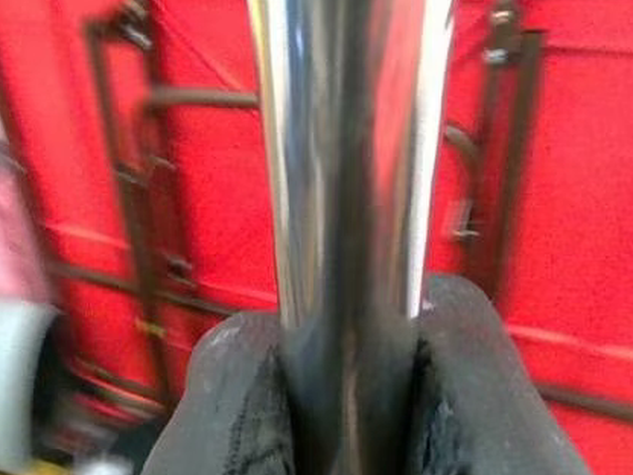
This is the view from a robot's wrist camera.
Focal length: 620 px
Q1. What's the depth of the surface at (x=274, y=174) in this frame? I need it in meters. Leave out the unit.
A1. 0.066

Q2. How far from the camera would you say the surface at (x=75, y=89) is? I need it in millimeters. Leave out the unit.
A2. 706

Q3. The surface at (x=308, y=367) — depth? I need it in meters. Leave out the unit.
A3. 0.070

